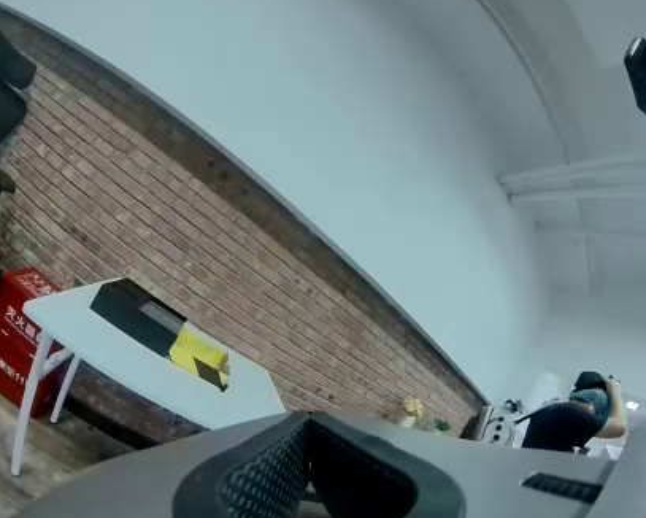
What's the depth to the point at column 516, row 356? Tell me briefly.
The estimated depth of the point at column 516, row 356 from the camera is 1.955 m.
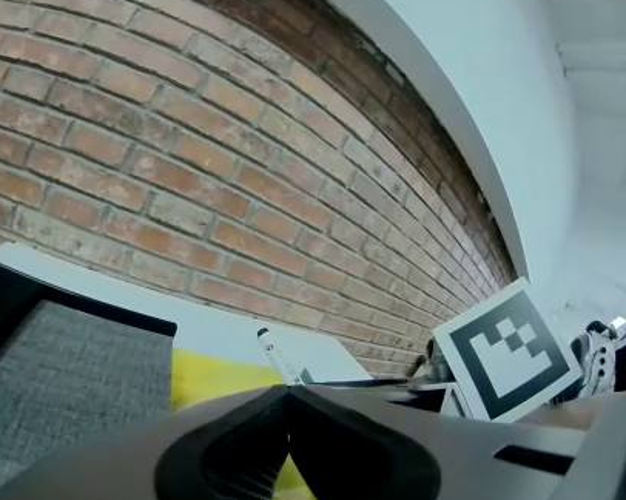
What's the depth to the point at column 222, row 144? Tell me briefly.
The estimated depth of the point at column 222, row 144 from the camera is 0.381 m.
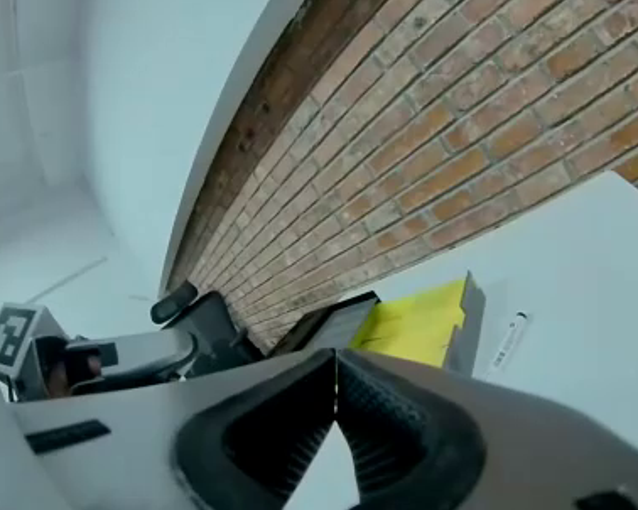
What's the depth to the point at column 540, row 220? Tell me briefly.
The estimated depth of the point at column 540, row 220 from the camera is 0.369 m.
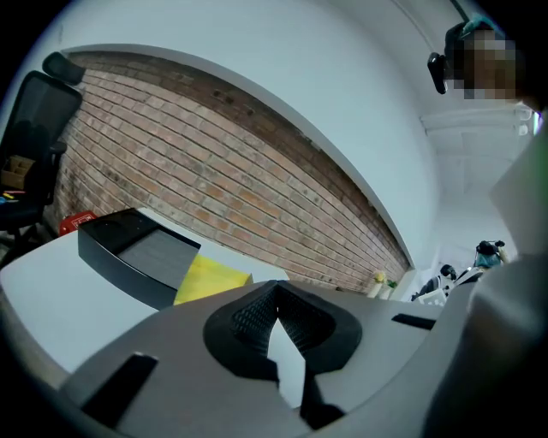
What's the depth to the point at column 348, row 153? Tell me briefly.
The estimated depth of the point at column 348, row 153 from the camera is 0.533 m.
